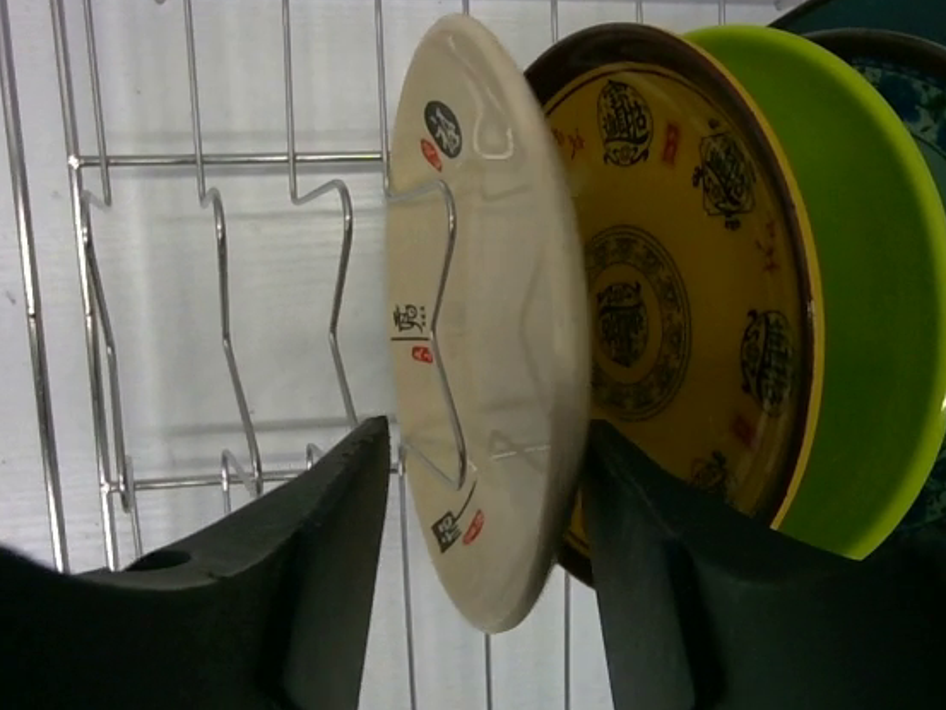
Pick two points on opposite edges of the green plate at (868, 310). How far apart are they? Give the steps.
True span: about 10.4 cm
Edges: (800, 39), (891, 530)
Span in pixels = sqrt((891 - 800)^2 + (530 - 39)^2) = 499 px
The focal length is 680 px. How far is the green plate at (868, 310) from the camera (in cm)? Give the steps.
Distance = focal length * true span / span in pixels = 680 * 10.4 / 499 = 14.2 cm
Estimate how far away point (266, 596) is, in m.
0.067
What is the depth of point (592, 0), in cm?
24.8
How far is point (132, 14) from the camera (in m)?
0.230
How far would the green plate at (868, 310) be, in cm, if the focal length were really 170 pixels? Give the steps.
Distance = focal length * true span / span in pixels = 170 * 10.4 / 499 = 3.5 cm
